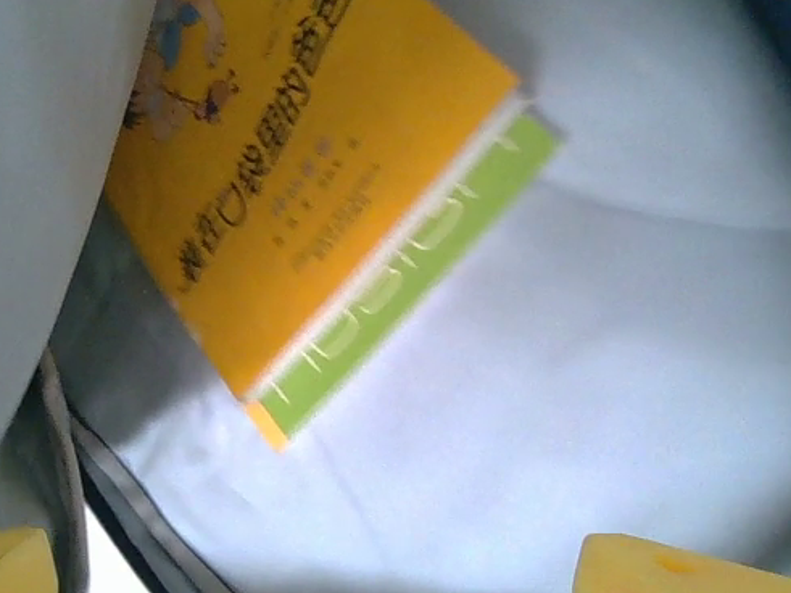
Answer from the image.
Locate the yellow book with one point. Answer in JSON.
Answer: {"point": [295, 170]}
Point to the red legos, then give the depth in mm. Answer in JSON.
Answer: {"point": null, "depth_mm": null}
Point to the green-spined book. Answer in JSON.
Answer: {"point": [440, 234]}
